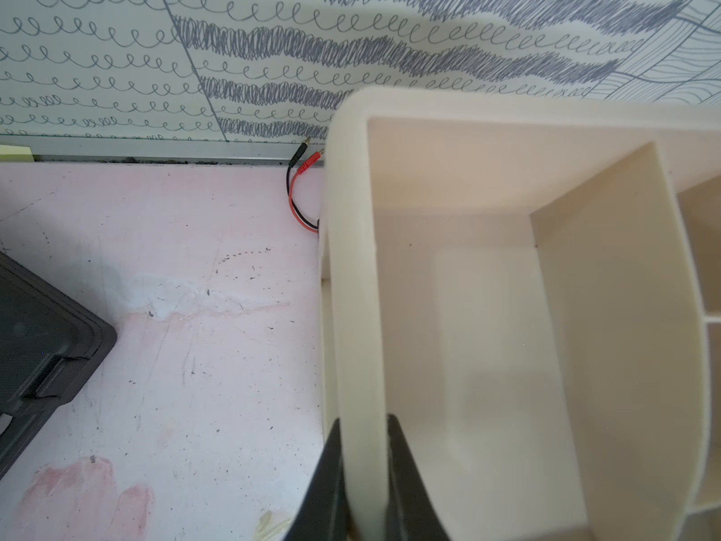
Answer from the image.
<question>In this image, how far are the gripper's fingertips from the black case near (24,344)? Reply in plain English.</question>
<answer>Straight-line range from the fingertips to the black case near (24,344): 0.296 m.</answer>
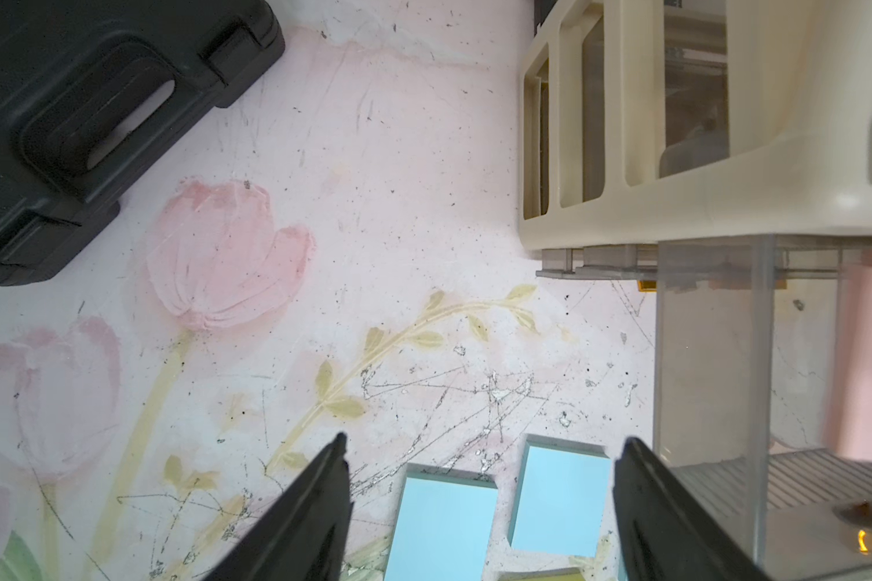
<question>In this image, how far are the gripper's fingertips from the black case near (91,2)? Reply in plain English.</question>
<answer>Straight-line range from the fingertips to the black case near (91,2): 0.319 m.</answer>
